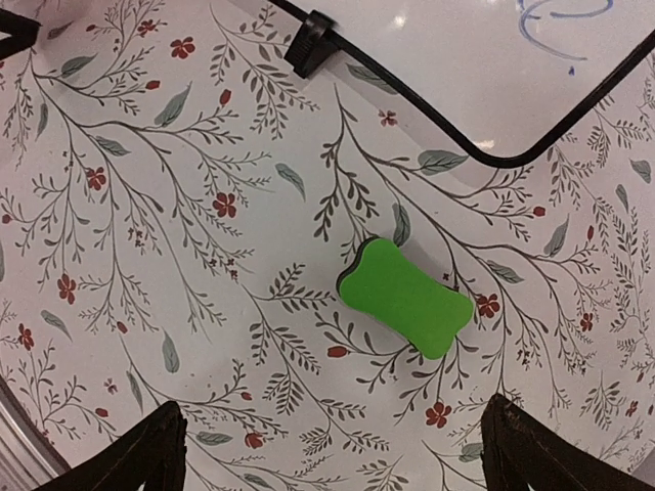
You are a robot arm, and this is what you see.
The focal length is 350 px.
How wide do my fingers need to spread to hold the green eraser seen at (x=381, y=285)? A rough figure will do.
approximately 3cm

Camera-to-green eraser seen at (x=381, y=285) range? A rough figure will do.
approximately 17cm

